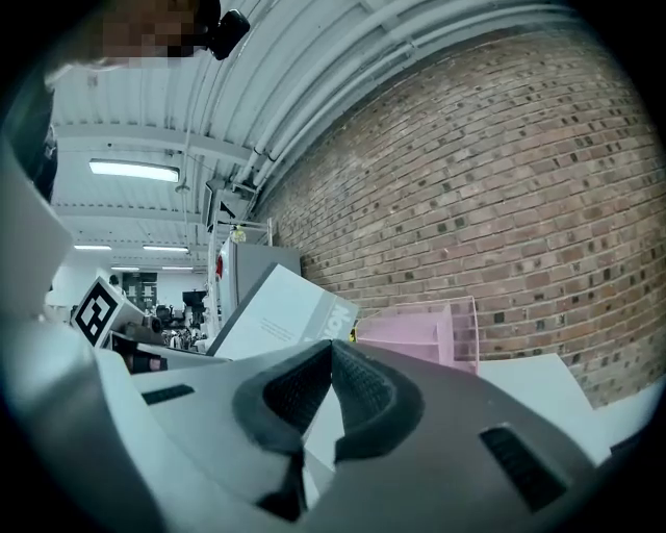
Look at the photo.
### The surface at (471, 256) and the surface at (276, 132): which is further from the camera?
the surface at (276, 132)

### The surface at (280, 209) and the surface at (307, 133): which is further from the camera?
the surface at (280, 209)

### The surface at (410, 313) and the surface at (237, 293): which is further from the camera?
the surface at (237, 293)

### Depth to the surface at (381, 230), please. In cm, please.
80.9 centimetres

### What's the straight distance from the surface at (276, 132) over to the surface at (237, 293)? In cm, please.
149.5 centimetres

